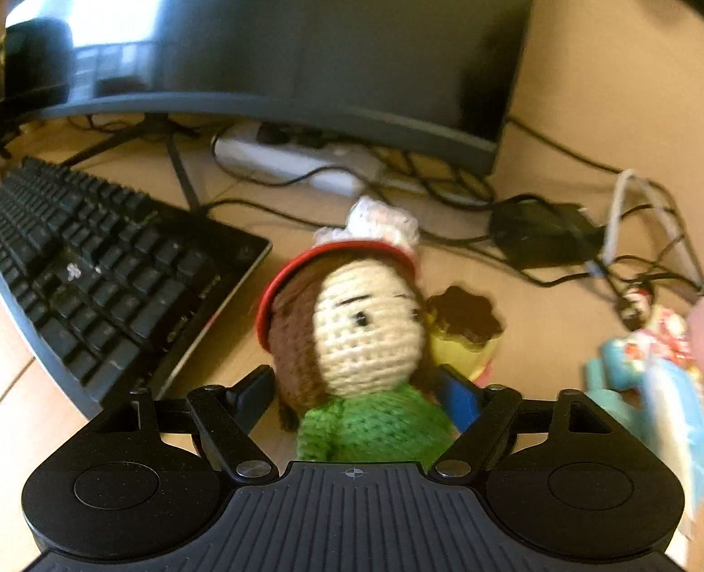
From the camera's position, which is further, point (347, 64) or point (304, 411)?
point (347, 64)

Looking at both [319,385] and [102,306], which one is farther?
[102,306]

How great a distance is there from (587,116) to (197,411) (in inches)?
13.49

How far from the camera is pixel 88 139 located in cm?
31.5

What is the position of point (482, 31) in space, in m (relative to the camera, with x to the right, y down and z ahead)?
(0.064, -0.126, 0.122)

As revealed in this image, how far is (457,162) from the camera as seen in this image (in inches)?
6.50

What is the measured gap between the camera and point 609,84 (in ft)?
0.624

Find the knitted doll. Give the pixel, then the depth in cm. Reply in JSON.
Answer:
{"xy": [352, 346], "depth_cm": 10.8}

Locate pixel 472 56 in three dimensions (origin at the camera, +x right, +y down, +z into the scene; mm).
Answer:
(60, -114, 132)

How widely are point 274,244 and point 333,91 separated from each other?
0.118 metres

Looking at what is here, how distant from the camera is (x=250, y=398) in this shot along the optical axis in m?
0.104

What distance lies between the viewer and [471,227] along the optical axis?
0.934 ft

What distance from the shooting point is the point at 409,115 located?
0.525ft

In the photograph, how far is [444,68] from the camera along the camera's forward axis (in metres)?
0.141

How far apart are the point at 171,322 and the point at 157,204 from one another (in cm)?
9.5

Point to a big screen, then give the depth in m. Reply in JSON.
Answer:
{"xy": [306, 57], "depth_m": 0.160}

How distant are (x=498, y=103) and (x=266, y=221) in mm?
191

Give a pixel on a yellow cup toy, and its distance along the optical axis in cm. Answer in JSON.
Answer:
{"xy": [465, 333], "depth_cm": 14.8}

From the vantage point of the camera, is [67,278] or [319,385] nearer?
[319,385]

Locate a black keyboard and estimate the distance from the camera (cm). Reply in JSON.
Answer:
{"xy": [102, 279], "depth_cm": 14.8}

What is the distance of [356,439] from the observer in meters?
0.099
